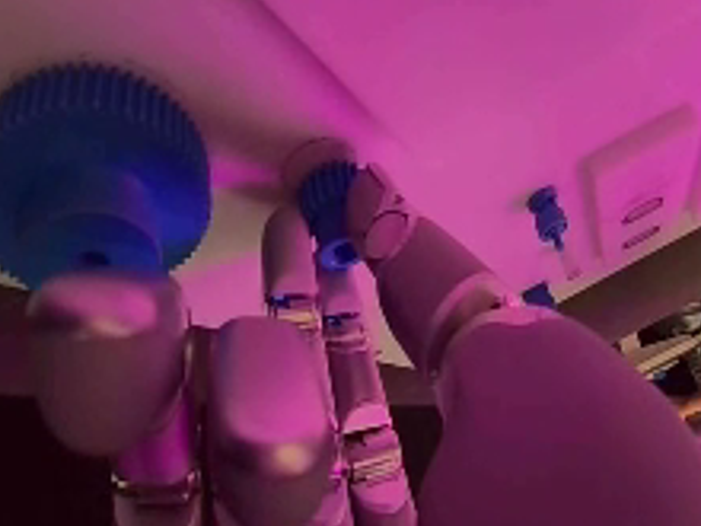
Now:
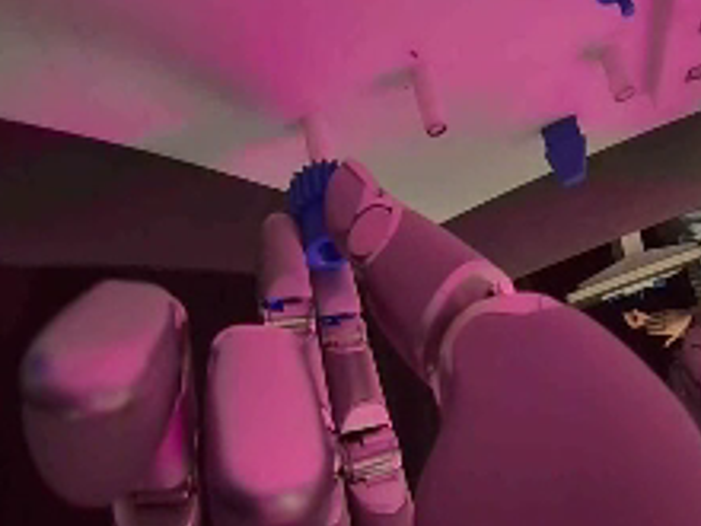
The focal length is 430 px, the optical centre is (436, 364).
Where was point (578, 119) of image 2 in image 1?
[547, 285]
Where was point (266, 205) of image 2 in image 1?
hidden
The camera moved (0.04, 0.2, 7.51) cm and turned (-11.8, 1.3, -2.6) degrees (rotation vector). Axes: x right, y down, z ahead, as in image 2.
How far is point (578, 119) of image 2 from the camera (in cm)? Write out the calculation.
Same point in image 1: (547, 285)
Lens distortion: too large to triangulate
Estimated depth ≈ 20.0 cm
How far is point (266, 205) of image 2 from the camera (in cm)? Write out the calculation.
Same point in image 1: hidden, so can't triangulate
Estimated depth ≈ 20.6 cm
